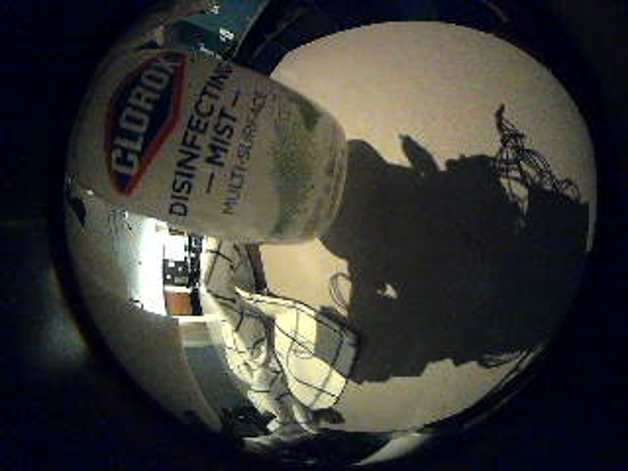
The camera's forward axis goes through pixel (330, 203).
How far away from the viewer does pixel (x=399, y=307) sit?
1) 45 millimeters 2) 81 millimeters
2
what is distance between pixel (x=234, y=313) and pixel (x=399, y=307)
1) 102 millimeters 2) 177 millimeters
2
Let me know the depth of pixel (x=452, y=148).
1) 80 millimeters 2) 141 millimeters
1
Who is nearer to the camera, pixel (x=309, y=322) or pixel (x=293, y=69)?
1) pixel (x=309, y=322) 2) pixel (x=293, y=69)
1
